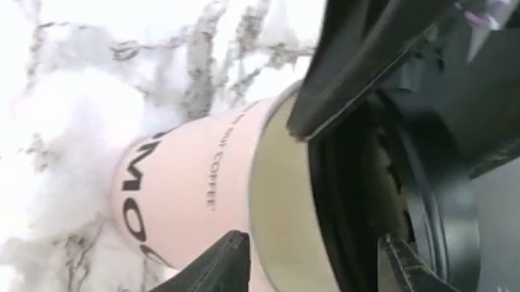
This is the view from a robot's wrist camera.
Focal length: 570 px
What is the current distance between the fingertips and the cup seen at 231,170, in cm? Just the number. 4.9
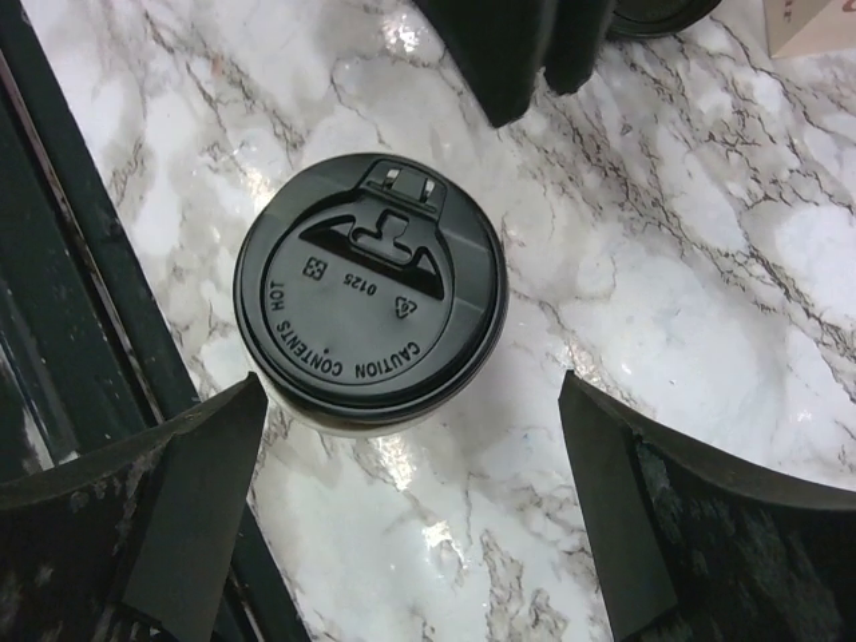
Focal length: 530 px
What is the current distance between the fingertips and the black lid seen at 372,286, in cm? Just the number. 3.6
